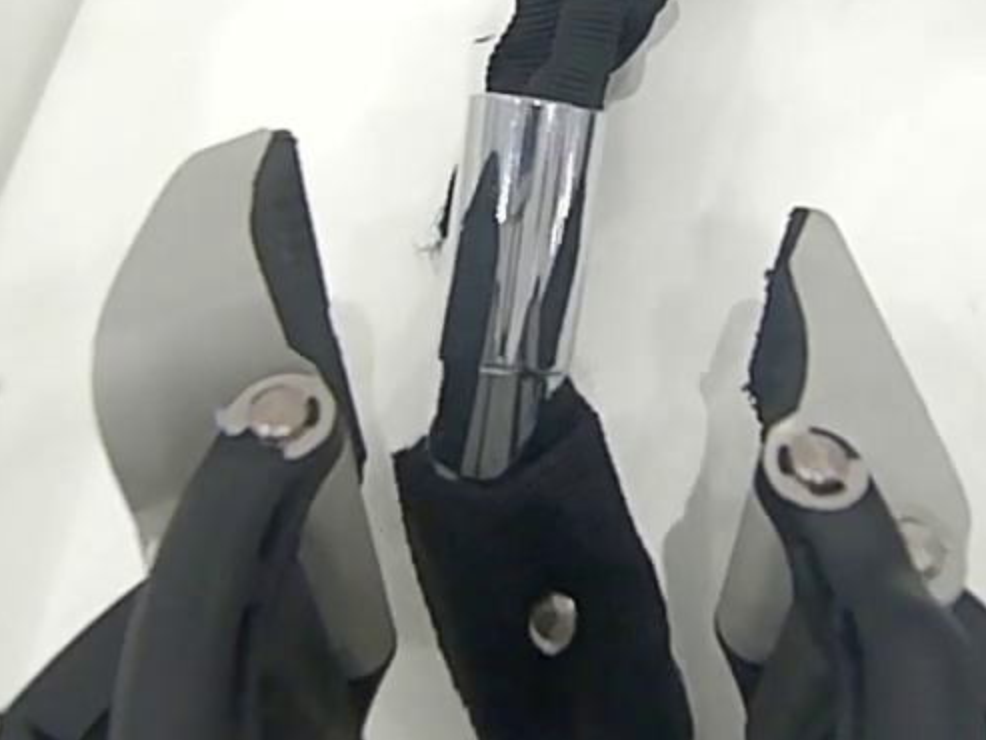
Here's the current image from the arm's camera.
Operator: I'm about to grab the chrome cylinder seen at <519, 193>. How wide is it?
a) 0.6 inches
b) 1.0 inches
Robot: a
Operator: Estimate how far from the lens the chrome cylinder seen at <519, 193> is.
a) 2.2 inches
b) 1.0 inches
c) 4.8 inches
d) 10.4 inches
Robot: c
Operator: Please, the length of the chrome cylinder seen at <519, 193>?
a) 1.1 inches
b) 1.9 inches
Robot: b
